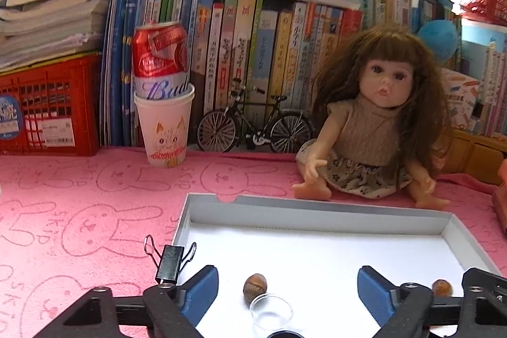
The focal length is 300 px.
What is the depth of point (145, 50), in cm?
26.9
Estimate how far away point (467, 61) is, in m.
0.44
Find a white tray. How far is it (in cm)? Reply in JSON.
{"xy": [471, 245], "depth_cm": 28.3}
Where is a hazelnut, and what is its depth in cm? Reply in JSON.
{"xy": [255, 287], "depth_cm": 21.2}
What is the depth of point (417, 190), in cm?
37.2
